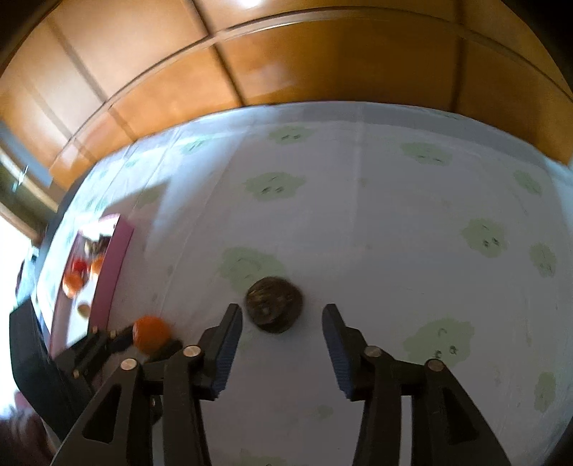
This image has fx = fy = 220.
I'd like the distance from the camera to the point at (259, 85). 30.5 centimeters
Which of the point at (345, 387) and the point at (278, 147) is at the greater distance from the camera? the point at (278, 147)
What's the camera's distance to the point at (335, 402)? 13.0 centimeters
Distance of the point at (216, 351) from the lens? 7.6 centimeters
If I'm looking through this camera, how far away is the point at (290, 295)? 15.6 centimeters
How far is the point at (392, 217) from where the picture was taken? 18.3 centimeters
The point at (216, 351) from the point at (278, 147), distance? 25.1 centimeters
